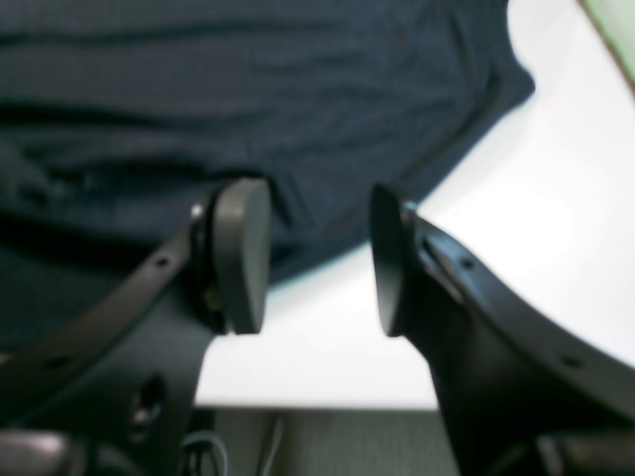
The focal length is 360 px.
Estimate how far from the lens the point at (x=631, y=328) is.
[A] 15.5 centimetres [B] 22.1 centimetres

B

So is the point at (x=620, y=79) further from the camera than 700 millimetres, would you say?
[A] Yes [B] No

B

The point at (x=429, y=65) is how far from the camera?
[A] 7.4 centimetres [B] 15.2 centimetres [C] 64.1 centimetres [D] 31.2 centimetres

D

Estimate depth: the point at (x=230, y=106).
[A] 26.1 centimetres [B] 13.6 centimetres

A

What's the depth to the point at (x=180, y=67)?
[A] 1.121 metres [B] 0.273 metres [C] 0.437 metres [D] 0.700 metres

B

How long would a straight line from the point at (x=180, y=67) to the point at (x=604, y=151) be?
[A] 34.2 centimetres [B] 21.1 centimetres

A

